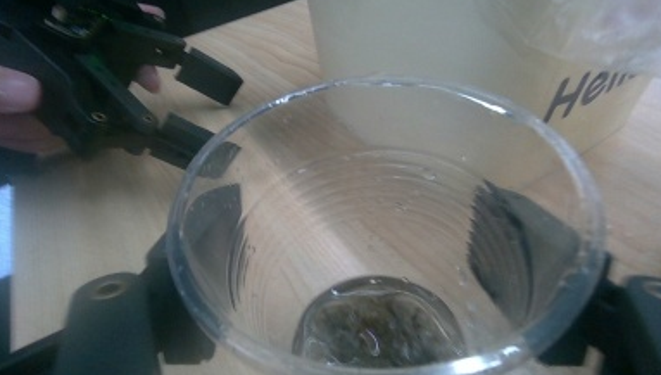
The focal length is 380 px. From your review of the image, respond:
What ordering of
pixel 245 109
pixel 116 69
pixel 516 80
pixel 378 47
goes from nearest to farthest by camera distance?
1. pixel 516 80
2. pixel 378 47
3. pixel 116 69
4. pixel 245 109

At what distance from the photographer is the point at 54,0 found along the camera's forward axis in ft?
0.57

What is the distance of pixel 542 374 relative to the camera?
0.355ft

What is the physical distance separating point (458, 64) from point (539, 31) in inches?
1.11

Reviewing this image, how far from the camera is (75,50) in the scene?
0.18 m

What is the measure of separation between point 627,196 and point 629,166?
23 mm

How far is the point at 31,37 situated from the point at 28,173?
0.416 ft

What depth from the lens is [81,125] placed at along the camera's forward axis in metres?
0.17

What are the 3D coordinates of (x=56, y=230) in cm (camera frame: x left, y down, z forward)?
(15.3, 2.4, 20.6)

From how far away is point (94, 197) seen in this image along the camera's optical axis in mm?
223

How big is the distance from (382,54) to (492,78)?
54mm

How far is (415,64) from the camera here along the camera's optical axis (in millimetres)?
158

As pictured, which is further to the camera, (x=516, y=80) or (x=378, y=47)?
(x=378, y=47)

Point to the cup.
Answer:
(384, 241)

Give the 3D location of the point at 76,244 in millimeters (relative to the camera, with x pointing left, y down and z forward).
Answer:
(135, 30, 197)

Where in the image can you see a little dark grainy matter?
(378, 325)

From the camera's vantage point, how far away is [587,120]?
0.18m

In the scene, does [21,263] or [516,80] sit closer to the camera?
[516,80]

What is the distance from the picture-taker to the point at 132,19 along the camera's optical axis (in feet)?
0.74
